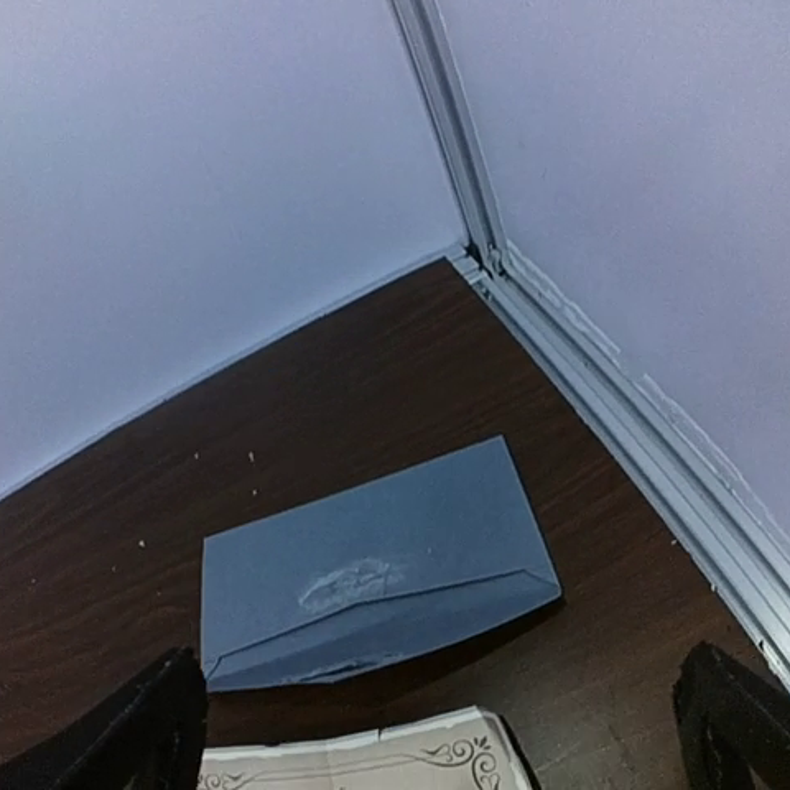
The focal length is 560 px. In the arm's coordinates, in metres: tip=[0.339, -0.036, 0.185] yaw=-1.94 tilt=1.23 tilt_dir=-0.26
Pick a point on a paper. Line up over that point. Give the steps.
Paper: at (461, 749)
Going straight down, the gripper lands at: (558, 776)
Offset right in the image ≈ -0.039 m
Offset up in the image ≈ 0.015 m
Image right, in the arm's axes = (cos(yaw), sin(yaw)) = (cos(-1.94), sin(-1.94)) = (-0.361, -0.933)
Image up, in the arm's axes = (-sin(yaw), cos(yaw)) = (0.933, -0.361)
Move = offset right * image right + offset up * image up = -0.039 * (-0.361, -0.933) + 0.015 * (0.933, -0.361) = (0.028, 0.031) m
Goal = tip + move = (0.339, -0.036) + (0.028, 0.031) = (0.367, -0.005) m
Length of the move = sqrt(0.028^2 + 0.031^2) = 0.042 m
Lined up before moving (within 0.02 m)? 0.042 >= 0.02, so no
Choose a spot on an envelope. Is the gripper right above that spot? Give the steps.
Envelope: at (369, 576)
Going straight down, the gripper lands at: (558, 776)
Offset right in the image ≈ -0.095 m
Offset up in the image ≈ 0.120 m
Image right, in the arm's axes = (cos(yaw), sin(yaw)) = (cos(-1.94), sin(-1.94)) = (-0.361, -0.933)
Image up, in the arm's axes = (-sin(yaw), cos(yaw)) = (0.933, -0.361)
Move = offset right * image right + offset up * image up = -0.095 * (-0.361, -0.933) + 0.120 * (0.933, -0.361) = (0.146, 0.045) m
Goal = tip + move = (0.339, -0.036) + (0.146, 0.045) = (0.485, 0.009) m
Length of the move = sqrt(0.146^2 + 0.045^2) = 0.153 m
Lined up (within 0.02 m)? 0.153 >= 0.02, so no
